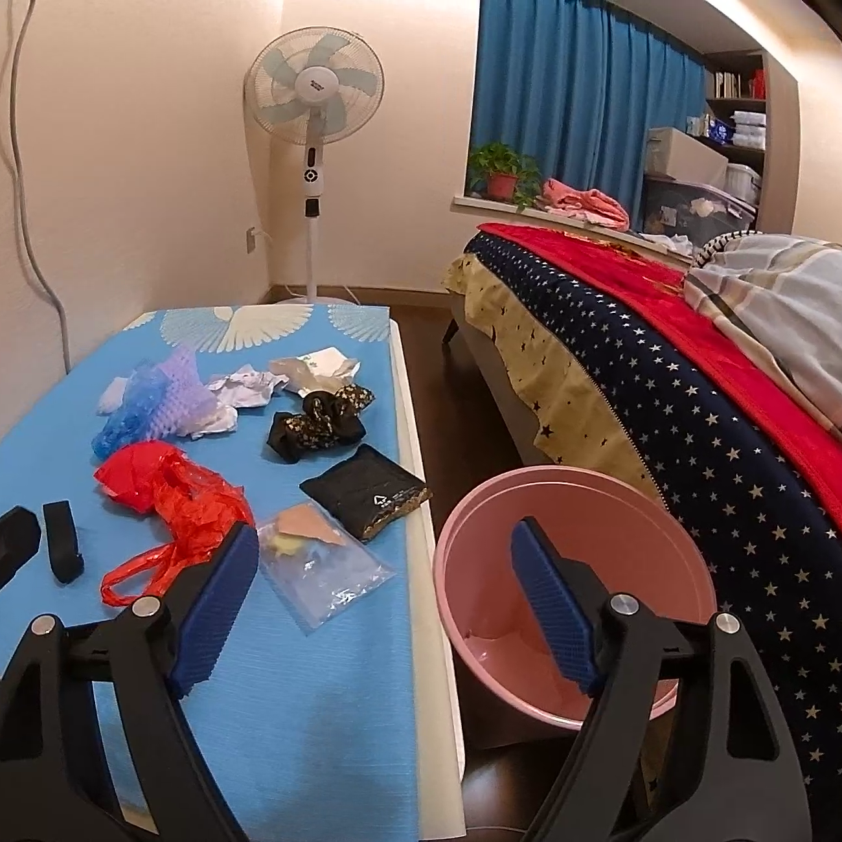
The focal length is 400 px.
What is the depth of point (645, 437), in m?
0.347
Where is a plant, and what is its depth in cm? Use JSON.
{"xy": [501, 166], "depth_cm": 145.4}
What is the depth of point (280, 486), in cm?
31.6
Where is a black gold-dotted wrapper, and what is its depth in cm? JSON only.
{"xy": [320, 421], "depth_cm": 33.5}
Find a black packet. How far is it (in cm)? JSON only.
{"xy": [365, 493], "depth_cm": 30.3}
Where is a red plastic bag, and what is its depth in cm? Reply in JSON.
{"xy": [177, 499], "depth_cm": 25.7}
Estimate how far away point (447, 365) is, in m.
1.292
